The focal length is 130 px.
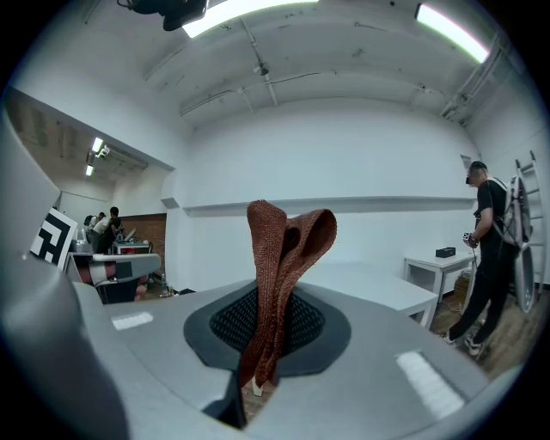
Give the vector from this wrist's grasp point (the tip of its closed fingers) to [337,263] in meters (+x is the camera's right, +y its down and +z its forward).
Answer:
(0.702, 0.464, 1.209)

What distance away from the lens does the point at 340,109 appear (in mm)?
1410

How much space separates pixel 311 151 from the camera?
143.2 cm

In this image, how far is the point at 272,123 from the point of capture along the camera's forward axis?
1613 mm

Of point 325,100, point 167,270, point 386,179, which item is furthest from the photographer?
point 167,270

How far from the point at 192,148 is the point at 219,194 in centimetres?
124.0

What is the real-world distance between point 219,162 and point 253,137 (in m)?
0.60

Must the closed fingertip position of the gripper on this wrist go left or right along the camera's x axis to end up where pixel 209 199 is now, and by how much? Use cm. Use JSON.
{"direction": "left", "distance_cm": 89.7}

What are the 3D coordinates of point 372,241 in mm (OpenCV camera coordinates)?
(1103, 283, 1250)

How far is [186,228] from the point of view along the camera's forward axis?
1.86 metres

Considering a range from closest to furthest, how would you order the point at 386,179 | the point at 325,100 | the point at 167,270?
the point at 386,179
the point at 325,100
the point at 167,270

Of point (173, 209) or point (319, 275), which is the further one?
point (173, 209)

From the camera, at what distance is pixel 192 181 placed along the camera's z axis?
181.6cm

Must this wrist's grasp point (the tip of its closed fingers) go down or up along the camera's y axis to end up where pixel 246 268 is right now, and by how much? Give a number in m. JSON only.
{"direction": "down", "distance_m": 0.607}

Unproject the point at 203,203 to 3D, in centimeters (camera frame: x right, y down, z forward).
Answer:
(-101.0, -19.3, 169.9)

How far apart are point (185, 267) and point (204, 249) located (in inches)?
19.98

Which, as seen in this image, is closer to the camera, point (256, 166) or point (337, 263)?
point (337, 263)

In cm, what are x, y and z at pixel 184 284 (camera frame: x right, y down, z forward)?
(-145.7, 108.5, 171.3)

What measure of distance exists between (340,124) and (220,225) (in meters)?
2.15

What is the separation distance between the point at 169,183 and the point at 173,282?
160.7 centimetres

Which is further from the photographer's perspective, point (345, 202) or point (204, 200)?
point (204, 200)

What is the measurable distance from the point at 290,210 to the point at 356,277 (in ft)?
3.56

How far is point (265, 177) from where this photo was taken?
152.0 centimetres

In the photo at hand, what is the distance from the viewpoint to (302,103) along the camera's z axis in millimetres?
1554

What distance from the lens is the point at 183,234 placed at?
70.84 inches

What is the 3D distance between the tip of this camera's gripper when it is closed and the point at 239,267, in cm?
167.1

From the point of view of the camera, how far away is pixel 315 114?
1.48 metres
